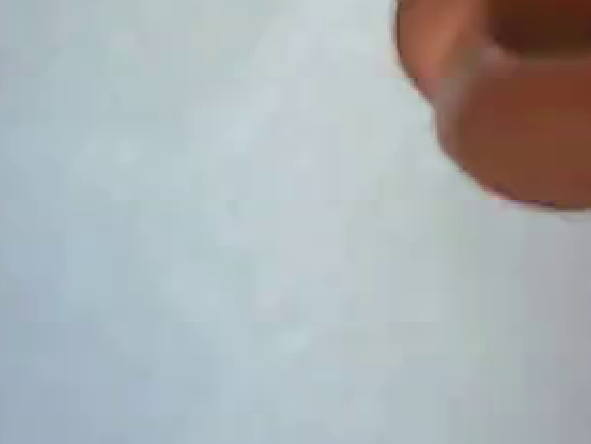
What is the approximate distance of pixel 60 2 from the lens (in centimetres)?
12.7

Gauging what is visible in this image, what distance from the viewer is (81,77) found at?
13.3cm

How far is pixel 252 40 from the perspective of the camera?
0.129m

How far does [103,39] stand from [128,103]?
0.44 inches

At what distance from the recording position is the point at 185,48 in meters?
0.130

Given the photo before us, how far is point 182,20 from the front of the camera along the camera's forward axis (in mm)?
127

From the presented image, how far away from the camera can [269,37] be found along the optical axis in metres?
0.128

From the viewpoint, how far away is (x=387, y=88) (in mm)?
132

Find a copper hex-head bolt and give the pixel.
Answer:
[569, 56]

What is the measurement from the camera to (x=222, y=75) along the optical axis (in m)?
0.132

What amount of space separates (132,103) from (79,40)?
13mm

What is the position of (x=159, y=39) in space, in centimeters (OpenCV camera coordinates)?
(-2.1, -2.8, 12.9)

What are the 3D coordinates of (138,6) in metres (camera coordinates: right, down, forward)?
(-0.023, -0.032, 0.127)
